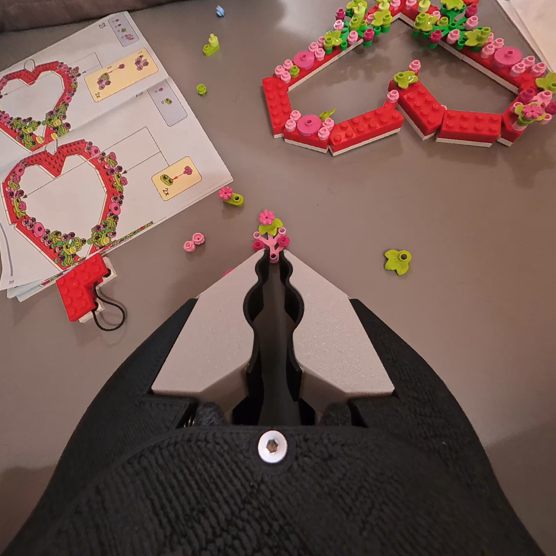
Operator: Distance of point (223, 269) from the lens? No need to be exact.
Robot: Around 6 in.
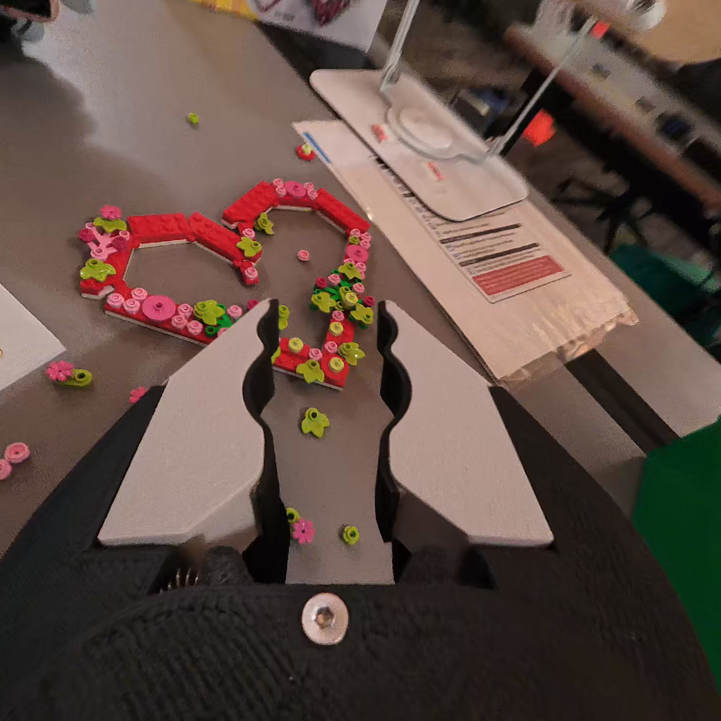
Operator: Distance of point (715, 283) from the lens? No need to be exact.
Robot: Around 70 in.
